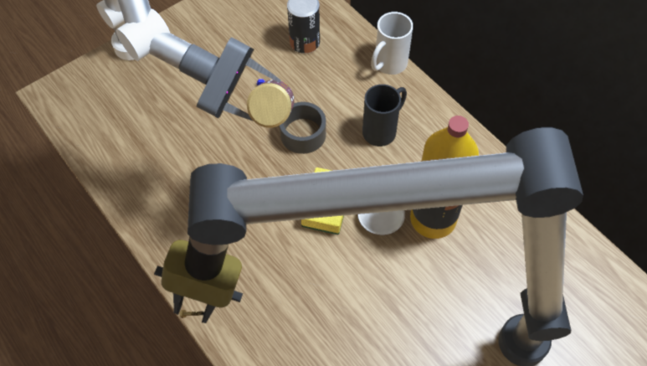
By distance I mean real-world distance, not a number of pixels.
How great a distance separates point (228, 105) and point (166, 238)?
0.345 m

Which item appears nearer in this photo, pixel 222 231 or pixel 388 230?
pixel 222 231

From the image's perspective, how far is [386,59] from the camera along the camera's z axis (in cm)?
148.7

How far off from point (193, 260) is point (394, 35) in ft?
2.716

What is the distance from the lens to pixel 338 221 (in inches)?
51.63

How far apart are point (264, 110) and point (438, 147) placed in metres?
0.278

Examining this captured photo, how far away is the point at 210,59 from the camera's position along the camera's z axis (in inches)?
43.02

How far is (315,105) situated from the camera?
1.429m

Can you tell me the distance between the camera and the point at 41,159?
7.397 ft

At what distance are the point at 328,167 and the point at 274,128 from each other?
14.3 centimetres

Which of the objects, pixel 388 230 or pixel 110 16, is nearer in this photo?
pixel 388 230

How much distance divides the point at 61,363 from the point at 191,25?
3.225 ft

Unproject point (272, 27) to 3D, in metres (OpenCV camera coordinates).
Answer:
(-0.113, -0.345, 1.596)

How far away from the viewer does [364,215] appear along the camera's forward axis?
135.0 centimetres

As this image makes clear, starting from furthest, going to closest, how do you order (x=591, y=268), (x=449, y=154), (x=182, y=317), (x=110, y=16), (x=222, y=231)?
(x=110, y=16), (x=591, y=268), (x=449, y=154), (x=182, y=317), (x=222, y=231)

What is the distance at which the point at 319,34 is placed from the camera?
1536 millimetres

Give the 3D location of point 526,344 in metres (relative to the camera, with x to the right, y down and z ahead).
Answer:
(0.330, 0.262, 1.169)

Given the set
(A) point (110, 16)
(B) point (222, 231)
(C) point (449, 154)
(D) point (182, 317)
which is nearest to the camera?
(B) point (222, 231)

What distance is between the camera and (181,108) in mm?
1488

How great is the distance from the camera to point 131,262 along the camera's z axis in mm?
2077

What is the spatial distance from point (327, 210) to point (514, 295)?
641 mm

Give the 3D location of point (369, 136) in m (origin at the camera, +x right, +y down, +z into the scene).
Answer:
(0.091, -0.091, 1.420)

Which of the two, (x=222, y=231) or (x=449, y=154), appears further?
(x=449, y=154)
